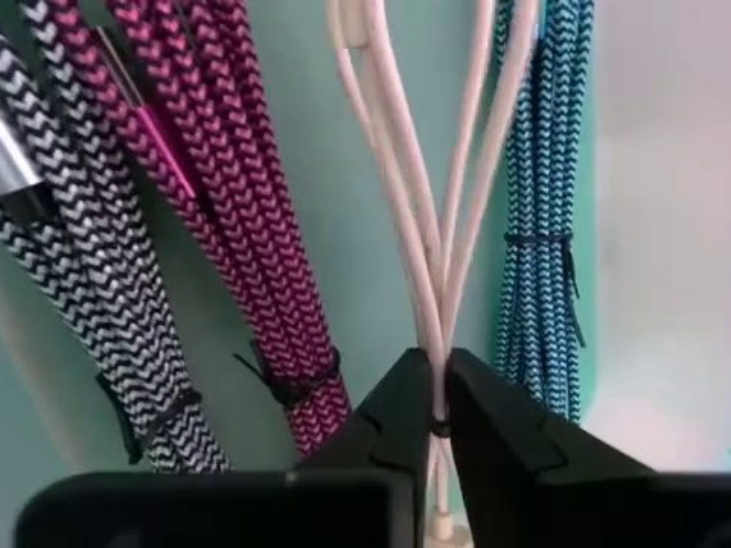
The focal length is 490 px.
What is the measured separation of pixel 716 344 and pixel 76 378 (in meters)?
0.285

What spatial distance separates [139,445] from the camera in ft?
0.306

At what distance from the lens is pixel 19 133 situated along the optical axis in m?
0.073

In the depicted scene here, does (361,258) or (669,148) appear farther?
(669,148)

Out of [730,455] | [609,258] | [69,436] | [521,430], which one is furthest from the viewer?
[730,455]

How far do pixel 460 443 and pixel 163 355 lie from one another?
5.6 centimetres

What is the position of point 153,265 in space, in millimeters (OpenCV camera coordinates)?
(-37, -1, 88)

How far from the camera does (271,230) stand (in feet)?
0.290

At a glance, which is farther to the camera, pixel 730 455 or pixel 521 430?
pixel 730 455

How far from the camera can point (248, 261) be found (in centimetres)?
8.8

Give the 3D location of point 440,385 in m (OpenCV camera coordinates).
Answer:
(0.016, 0.023, 0.103)

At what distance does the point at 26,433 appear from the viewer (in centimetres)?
9.2

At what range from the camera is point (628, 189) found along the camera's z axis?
175mm

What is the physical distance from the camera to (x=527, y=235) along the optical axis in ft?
0.436

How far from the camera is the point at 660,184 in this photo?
0.610ft

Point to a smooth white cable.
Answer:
[421, 229]

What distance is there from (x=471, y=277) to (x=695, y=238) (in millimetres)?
139
